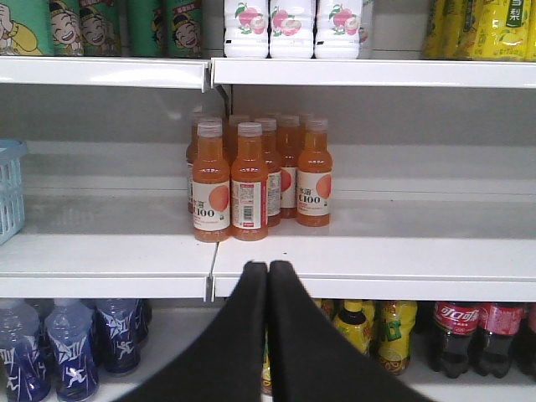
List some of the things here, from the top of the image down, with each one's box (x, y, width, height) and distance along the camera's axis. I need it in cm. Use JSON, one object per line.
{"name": "white bottle", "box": [224, 0, 45, 58], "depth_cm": 56.1}
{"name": "white bottle", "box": [270, 0, 46, 59], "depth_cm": 56.4}
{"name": "white bottle", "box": [315, 0, 48, 59], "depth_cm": 56.3}
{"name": "green can", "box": [79, 0, 42, 56], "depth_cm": 67.7}
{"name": "green can", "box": [166, 0, 37, 58], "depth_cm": 72.7}
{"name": "green can", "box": [49, 0, 35, 56], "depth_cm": 58.8}
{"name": "green can", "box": [127, 0, 39, 57], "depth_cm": 74.5}
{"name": "yellow can", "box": [473, 0, 58, 61], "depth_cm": 57.3}
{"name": "orange juice bottle", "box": [277, 115, 23, 104], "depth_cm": 76.5}
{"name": "orange juice bottle", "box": [297, 118, 35, 109], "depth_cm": 73.5}
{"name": "orange juice bottle", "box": [255, 118, 26, 109], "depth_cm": 71.7}
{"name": "orange juice bottle", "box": [193, 121, 37, 121], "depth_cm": 67.0}
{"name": "orange juice bottle", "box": [231, 122, 37, 118], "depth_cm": 66.9}
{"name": "blue bottle", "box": [0, 299, 50, 103], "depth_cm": 69.1}
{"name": "blue bottle", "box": [45, 299, 54, 103], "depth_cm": 68.7}
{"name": "blue bottle", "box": [96, 299, 44, 77], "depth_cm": 76.8}
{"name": "dark cola bottle", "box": [428, 302, 51, 77], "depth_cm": 77.6}
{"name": "dark cola bottle", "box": [471, 302, 53, 77], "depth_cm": 76.8}

